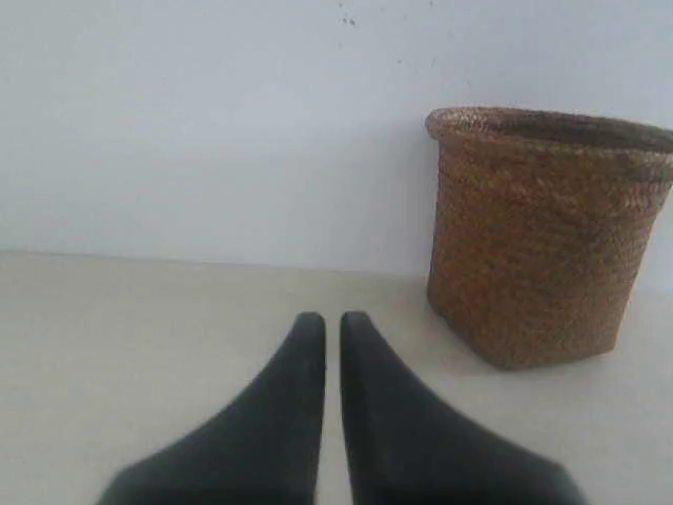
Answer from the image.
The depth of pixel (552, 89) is 0.64 metres.
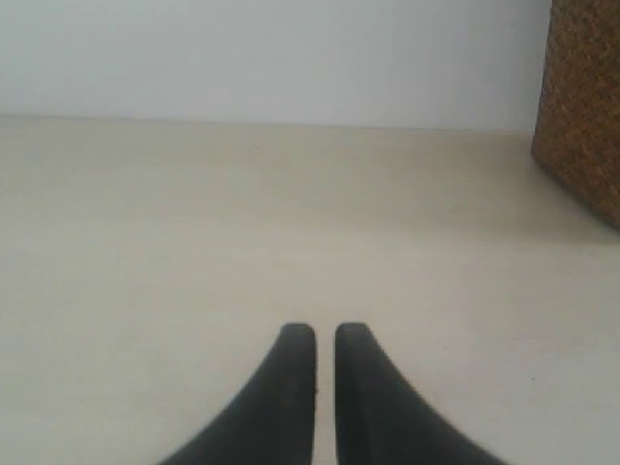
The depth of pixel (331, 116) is 0.67 metres.
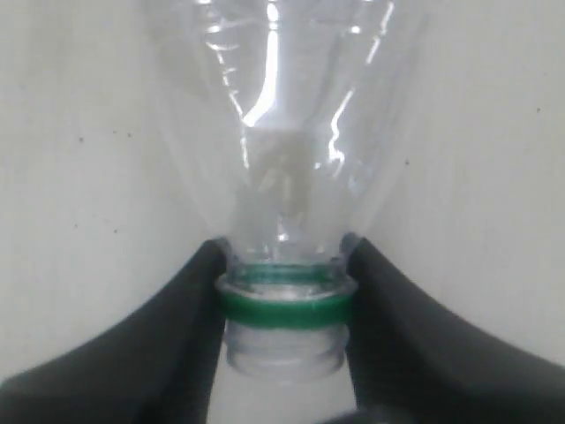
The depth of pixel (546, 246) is 0.13 metres.
